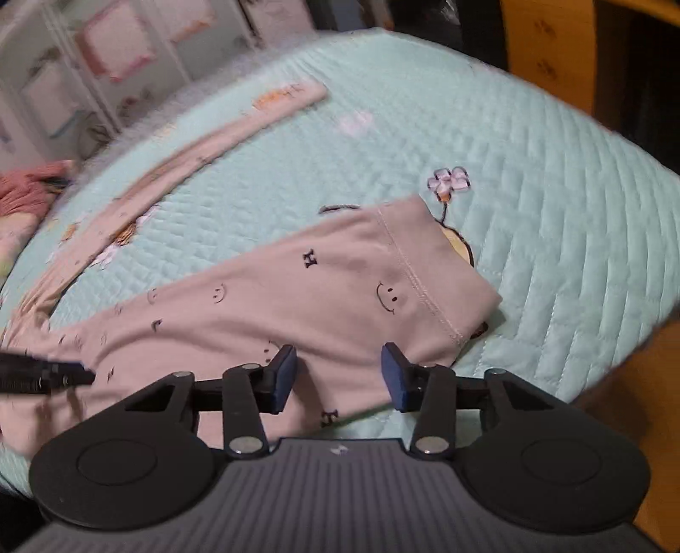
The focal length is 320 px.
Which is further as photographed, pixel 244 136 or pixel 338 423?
pixel 244 136

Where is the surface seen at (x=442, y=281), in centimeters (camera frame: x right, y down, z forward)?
(5.2, 0.1, 16.1)

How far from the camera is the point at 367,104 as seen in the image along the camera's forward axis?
0.360 m

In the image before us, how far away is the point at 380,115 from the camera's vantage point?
1.076ft

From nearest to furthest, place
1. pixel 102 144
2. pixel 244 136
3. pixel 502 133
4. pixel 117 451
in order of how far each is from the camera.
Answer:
pixel 117 451 < pixel 502 133 < pixel 244 136 < pixel 102 144

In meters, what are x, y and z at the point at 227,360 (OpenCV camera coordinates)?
(-0.066, 0.046, 0.166)

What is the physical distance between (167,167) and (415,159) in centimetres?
43.4

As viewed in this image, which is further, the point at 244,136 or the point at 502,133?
the point at 244,136

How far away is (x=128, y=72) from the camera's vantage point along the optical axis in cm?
157.2

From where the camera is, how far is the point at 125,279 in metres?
0.300

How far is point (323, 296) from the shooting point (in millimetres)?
174

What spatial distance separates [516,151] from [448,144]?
0.206ft

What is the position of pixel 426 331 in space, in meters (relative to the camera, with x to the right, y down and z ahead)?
(0.041, 0.025, 0.151)

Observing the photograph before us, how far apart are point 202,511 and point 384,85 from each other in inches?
18.91

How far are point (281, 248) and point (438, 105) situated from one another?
250 millimetres

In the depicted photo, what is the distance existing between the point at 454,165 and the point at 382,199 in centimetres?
6.8

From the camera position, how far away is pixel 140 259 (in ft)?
1.023

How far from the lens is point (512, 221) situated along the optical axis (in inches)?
7.12

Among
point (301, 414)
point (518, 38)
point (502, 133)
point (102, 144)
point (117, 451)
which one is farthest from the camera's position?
point (102, 144)

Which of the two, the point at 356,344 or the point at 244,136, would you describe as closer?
the point at 356,344

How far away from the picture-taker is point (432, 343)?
0.482 ft

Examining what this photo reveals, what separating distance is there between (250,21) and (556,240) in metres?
2.502

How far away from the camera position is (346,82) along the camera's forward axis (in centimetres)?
44.9
